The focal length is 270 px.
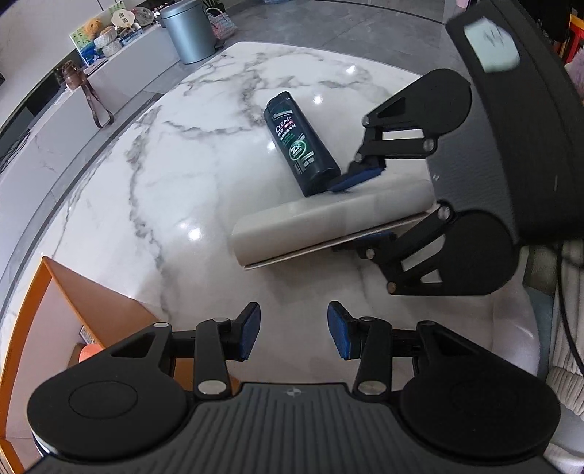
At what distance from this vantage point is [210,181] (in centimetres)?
26.1

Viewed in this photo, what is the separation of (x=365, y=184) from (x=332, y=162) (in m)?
0.04

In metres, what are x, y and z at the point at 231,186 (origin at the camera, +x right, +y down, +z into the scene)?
(-0.061, -0.055, 0.254)

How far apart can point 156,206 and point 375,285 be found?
0.23 metres

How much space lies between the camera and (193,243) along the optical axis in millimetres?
234

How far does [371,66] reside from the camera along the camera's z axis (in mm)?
311

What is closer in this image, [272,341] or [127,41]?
[272,341]

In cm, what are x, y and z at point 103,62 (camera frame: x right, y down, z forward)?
(-101.8, -96.8, 93.5)

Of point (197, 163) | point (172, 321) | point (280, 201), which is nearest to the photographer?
point (172, 321)

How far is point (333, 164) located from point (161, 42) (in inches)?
63.33

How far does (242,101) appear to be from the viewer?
1.025 feet

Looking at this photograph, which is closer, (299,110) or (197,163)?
(299,110)

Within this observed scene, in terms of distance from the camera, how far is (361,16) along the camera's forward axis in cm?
123.4

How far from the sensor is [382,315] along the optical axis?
0.603ft

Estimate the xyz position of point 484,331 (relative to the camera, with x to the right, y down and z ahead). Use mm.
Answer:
(145, 67, 163)

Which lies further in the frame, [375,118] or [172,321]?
[172,321]

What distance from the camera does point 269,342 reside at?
0.620ft

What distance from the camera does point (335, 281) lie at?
7.89 inches

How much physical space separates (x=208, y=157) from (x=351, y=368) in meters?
0.25

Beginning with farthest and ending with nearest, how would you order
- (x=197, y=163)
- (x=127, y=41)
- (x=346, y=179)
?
1. (x=127, y=41)
2. (x=197, y=163)
3. (x=346, y=179)

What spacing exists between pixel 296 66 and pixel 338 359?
37.3 centimetres

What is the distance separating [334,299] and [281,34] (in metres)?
1.57

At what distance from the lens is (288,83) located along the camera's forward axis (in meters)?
0.32
